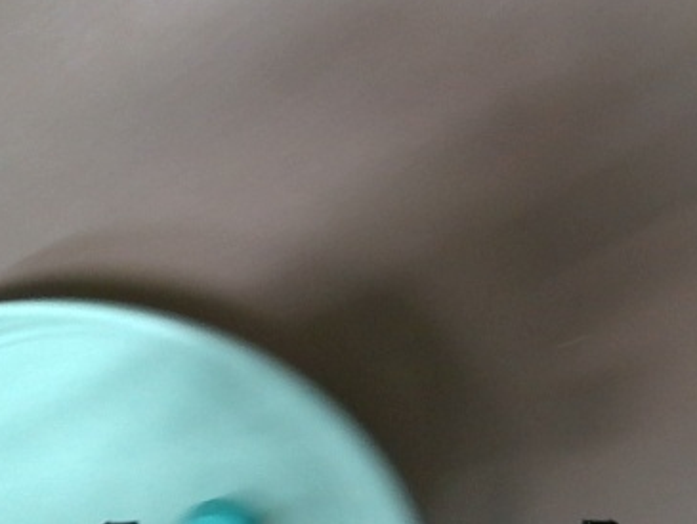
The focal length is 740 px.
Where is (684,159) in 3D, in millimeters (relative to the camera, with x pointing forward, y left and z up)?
(191, -90, 27)

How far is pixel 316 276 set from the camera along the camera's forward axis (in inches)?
8.22

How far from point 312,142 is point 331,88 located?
15 millimetres

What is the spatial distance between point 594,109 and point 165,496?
16.9 centimetres

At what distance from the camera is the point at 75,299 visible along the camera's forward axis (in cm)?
21.7

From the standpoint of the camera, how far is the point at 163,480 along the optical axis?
0.754 feet

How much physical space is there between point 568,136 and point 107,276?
0.433ft

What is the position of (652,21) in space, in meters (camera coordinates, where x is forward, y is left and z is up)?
(0.179, -0.076, 0.060)

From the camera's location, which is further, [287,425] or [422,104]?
[287,425]

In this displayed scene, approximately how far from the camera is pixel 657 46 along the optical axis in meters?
0.181

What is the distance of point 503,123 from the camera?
191 millimetres

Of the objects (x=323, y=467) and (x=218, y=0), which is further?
(x=323, y=467)

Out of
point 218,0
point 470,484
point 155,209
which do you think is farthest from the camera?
point 470,484

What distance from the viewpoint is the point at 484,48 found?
18.4cm

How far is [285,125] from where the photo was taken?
0.194m

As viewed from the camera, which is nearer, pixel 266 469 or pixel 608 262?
pixel 608 262

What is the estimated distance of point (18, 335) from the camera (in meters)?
0.206

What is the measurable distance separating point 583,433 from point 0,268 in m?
0.176

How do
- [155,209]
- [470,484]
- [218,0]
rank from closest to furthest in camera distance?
[218,0] → [155,209] → [470,484]

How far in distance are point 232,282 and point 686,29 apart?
0.452 ft

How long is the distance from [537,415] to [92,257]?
13.7 centimetres

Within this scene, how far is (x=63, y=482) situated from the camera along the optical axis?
0.763 ft

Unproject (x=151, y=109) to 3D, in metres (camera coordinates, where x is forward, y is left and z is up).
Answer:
(0.195, 0.050, 0.039)
